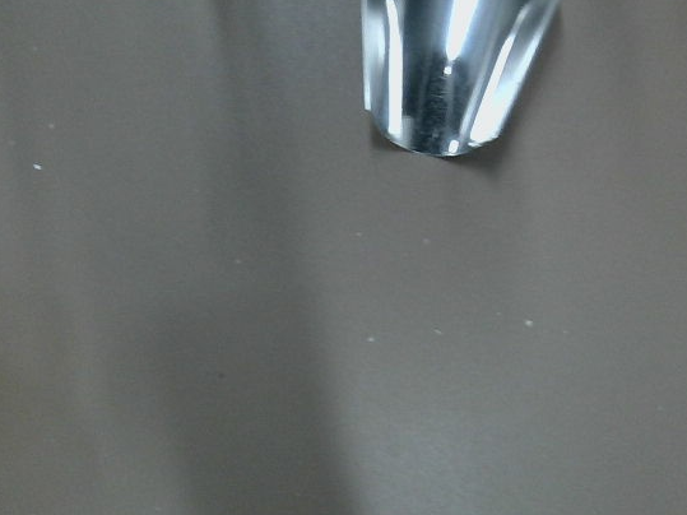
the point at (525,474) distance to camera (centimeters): 31.2
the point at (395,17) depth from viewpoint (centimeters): 28.7
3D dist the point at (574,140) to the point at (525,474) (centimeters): 17.9
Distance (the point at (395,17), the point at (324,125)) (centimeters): 6.4
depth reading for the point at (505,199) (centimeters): 30.8
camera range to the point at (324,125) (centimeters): 31.3
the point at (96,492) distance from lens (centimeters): 32.7
